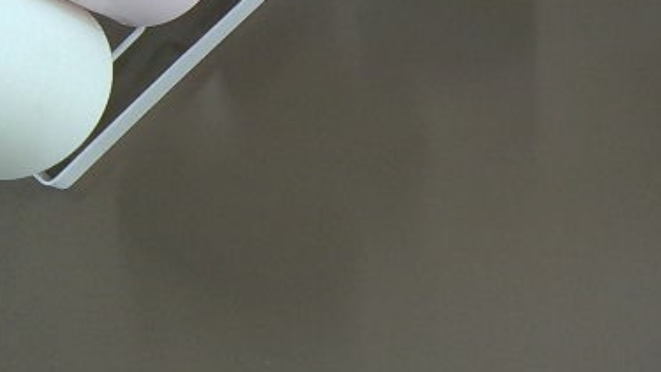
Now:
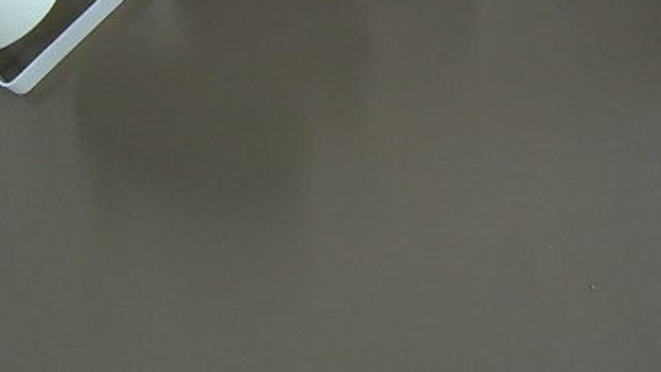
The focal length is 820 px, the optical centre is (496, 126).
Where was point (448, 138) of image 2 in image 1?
[507, 251]
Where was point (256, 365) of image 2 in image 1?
out of view
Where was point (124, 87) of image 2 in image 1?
[168, 184]
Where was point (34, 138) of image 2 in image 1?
[75, 237]
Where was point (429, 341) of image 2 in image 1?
out of view
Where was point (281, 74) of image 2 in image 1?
[332, 176]
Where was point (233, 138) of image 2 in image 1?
[281, 244]
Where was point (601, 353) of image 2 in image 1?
out of view
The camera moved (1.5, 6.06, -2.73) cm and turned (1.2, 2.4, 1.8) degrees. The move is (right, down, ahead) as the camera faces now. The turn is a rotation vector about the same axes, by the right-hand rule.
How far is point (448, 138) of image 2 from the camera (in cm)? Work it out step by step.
In image 1: (507, 251)
Lens distortion: small
Corrected for the turn = (507, 251) rotated by (-1.2, -2.4, -1.8) degrees = (477, 269)
Disparity in y = 269 - 138 = 131 px
Pixels from centre = 269 - 126 = 143 px
Depth = (focal length * move down - pixels from centre * move ahead) / disparity = (820 * 6.06 - 143 * (-2.73)) / 131 = (4969.2 - (-390.39)) / 131 = 5359.59 / 131 = 40.9 cm
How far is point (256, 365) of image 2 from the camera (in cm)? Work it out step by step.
In image 1: out of view, so can't triangulate
Estimated depth ~ 37.8 cm
